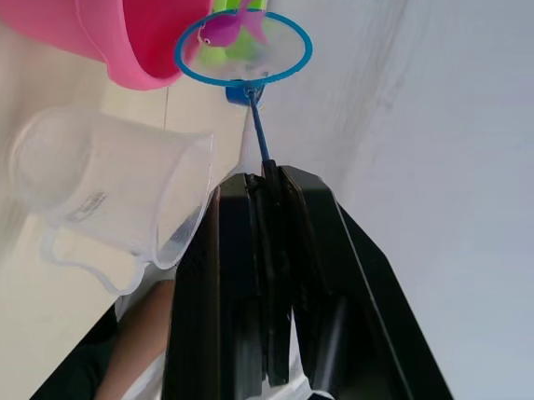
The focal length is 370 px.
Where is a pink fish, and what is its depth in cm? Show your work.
Pixel: (220, 32)
Opposite edges: (210, 20), (264, 15)
Size in the image = sqrt((264 - 210)**2 + (20 - 15)**2) = 54 px
True size ~ 3.3 cm
Distance = focal length * true size / size in the image = 370 * 3.3 / 54 = 22.6 cm
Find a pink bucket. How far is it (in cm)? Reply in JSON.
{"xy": [118, 8], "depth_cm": 16.0}
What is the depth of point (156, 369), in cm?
69.8
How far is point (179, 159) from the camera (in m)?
0.223
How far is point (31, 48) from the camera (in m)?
0.210
